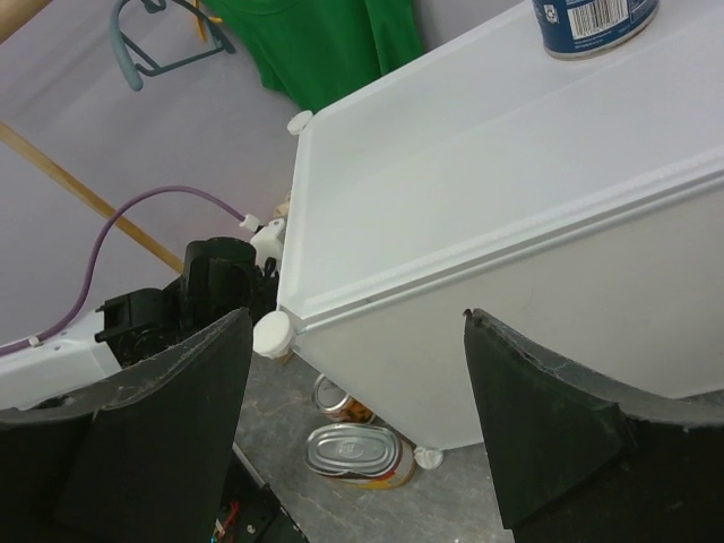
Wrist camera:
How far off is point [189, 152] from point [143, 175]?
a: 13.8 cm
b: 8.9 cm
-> b
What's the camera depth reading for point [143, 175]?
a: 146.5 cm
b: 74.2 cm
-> b
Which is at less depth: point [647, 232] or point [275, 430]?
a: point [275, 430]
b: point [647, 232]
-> b
